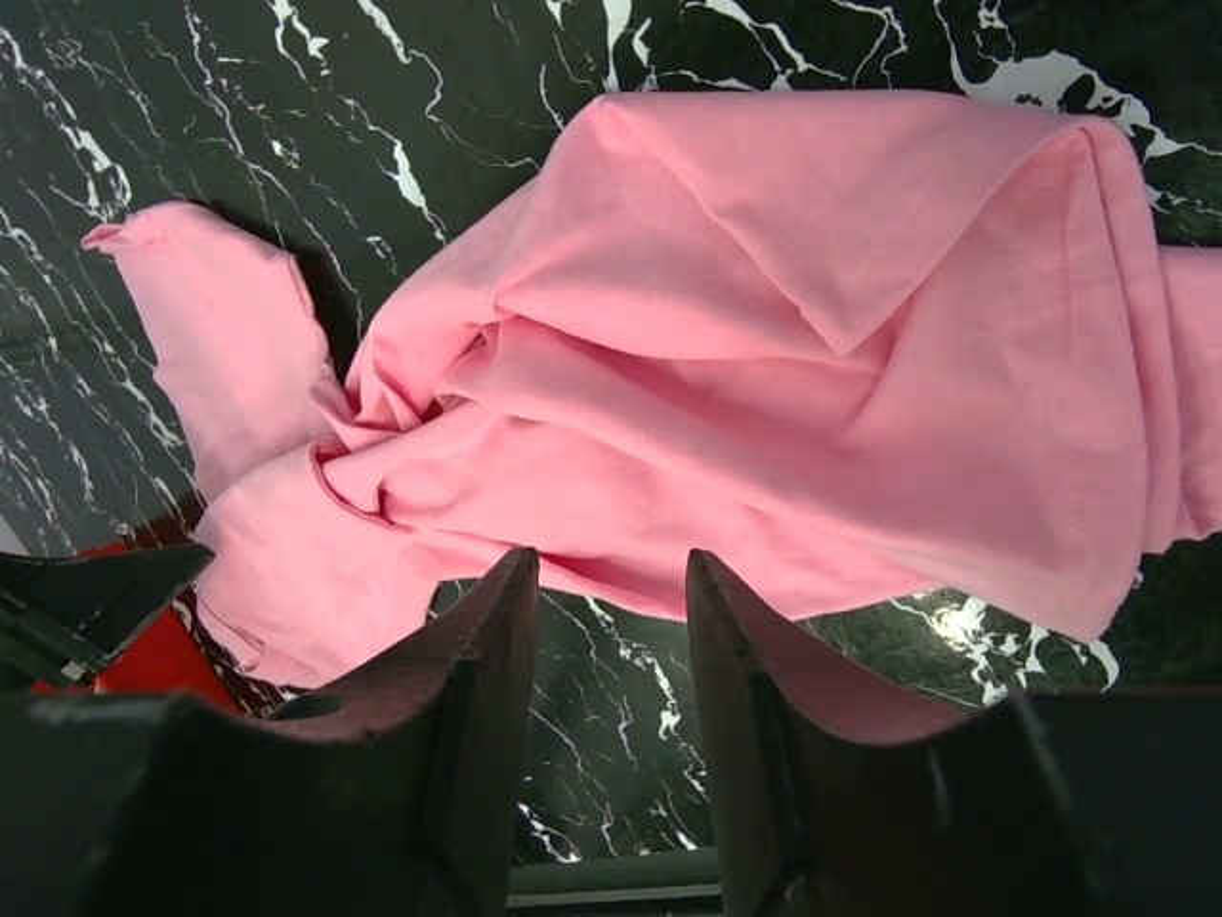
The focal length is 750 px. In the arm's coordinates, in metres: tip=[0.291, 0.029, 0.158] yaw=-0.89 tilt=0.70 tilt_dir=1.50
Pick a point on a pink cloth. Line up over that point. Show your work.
Pink cloth: at (863, 344)
Going straight down, the gripper lands at: (821, 384)
Offset right in the picture ≈ 0.013 m
Offset up in the picture ≈ 0.016 m
Picture right, in the arm's axes = (cos(yaw), sin(yaw)) = (cos(-0.89), sin(-0.89)) = (0.629, -0.777)
Picture up, in the arm's axes = (-sin(yaw), cos(yaw)) = (0.777, 0.629)
Move = offset right · picture right + offset up · picture up = 0.013 · (0.629, -0.777) + 0.016 · (0.777, 0.629) = (0.021, 0.000) m
New position = tip + move = (0.291, 0.029) + (0.021, 0.000) = (0.312, 0.029) m
Distance to move = √(0.021² + 0.000²) = 0.021 m
Already lined up (within 0.02 m)? 0.021 ≥ 0.02, so no
